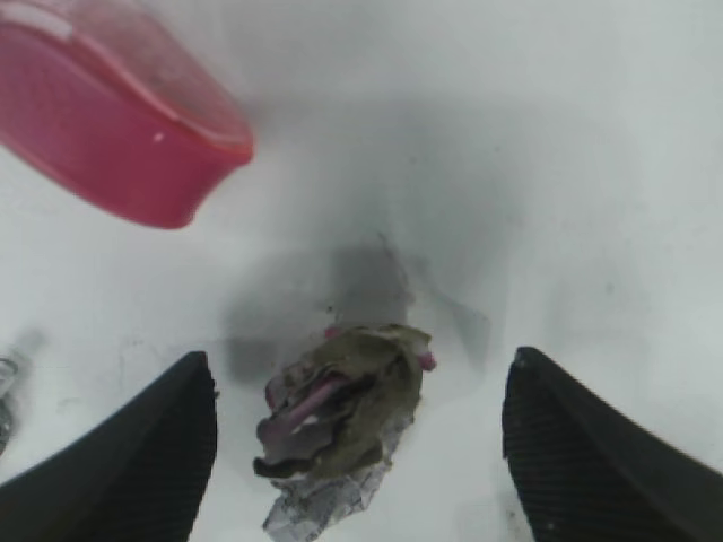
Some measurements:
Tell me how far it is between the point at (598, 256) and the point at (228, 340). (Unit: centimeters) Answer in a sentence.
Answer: The actual distance between the point at (598, 256) and the point at (228, 340) is close to 8.5 centimeters.
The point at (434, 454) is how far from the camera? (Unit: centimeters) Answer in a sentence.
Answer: Along the camera's viewing axis, the point at (434, 454) is 14.3 centimeters out.
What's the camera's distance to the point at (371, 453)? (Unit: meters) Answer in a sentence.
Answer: The z-distance from the camera to the point at (371, 453) is 0.098 meters.
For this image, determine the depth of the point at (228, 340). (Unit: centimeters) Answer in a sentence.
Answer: The point at (228, 340) appears at a camera distance of 12.5 centimeters.
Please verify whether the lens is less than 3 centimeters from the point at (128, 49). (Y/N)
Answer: N
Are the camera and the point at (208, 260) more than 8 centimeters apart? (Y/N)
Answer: Y
